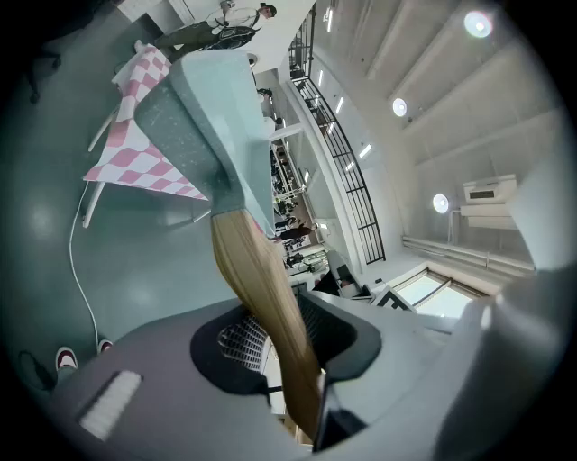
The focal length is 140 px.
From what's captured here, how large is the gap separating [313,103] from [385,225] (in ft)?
17.883

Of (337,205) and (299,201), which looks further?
(299,201)

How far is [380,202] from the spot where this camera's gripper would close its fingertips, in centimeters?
539.7

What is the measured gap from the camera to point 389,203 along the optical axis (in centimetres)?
418.5

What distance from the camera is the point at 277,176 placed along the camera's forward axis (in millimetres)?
4491

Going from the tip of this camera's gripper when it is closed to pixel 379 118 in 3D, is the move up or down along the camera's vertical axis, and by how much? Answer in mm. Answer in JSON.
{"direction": "up", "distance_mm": 4355}

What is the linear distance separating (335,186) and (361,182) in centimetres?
105.5

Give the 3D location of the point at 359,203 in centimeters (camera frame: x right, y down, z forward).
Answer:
(245.9, -86.3, 420.1)

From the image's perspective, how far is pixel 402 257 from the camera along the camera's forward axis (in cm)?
376.7

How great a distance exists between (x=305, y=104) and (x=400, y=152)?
3875 mm

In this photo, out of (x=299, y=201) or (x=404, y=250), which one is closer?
(x=404, y=250)

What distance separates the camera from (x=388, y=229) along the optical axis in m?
4.237

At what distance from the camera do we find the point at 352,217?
13.137 ft

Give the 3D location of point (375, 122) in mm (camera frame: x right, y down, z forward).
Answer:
(3534, -4224, 3959)

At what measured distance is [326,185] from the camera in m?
4.123

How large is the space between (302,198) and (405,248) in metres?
5.370

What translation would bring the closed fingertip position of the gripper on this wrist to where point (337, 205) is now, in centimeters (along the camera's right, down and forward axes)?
(160.1, -77.0, 394.0)

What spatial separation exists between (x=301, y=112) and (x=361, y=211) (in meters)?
3.990

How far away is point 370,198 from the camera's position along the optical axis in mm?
4127

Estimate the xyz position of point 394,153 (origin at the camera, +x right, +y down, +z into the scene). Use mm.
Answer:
(4036, -2806, 3882)

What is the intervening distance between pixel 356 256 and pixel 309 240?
3.543 metres

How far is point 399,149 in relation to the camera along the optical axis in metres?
3.712

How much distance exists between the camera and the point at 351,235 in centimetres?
410.1

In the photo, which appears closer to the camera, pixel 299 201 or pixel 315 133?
pixel 315 133
